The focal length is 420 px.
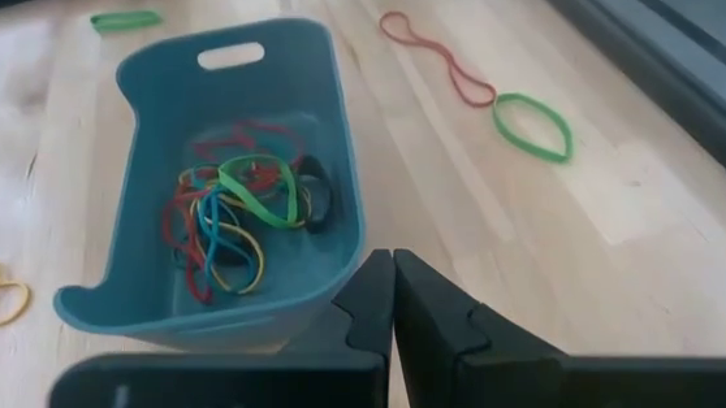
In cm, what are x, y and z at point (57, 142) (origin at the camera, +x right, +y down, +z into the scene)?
(-26.3, -5.3, 35.3)

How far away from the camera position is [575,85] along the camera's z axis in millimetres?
338

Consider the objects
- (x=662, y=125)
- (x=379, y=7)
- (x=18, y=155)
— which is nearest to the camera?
(x=662, y=125)

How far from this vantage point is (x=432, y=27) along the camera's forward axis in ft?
1.301

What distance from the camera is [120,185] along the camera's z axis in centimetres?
31.8

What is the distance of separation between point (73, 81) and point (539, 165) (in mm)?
427

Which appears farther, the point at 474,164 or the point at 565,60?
the point at 565,60

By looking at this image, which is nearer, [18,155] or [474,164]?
[474,164]

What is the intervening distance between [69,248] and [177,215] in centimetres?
8.2

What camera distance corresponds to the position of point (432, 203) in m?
0.286

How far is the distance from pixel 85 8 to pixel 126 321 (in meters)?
0.438

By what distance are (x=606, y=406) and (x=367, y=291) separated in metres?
0.049

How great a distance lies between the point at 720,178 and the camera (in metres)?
0.279

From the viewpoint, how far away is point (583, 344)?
0.227 m

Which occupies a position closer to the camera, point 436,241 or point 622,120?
point 436,241

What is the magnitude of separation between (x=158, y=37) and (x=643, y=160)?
1.478ft

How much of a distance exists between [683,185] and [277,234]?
0.872ft

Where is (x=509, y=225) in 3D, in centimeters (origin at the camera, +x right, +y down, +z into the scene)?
(9.3, 1.4, 27.2)

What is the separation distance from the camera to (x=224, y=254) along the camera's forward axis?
261mm

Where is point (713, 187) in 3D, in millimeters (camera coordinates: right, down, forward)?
(224, -10, 275)

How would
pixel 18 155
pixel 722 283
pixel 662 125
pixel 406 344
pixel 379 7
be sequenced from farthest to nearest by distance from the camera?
pixel 379 7
pixel 18 155
pixel 662 125
pixel 722 283
pixel 406 344

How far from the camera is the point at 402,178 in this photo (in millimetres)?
300

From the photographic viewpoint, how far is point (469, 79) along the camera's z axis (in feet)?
1.155
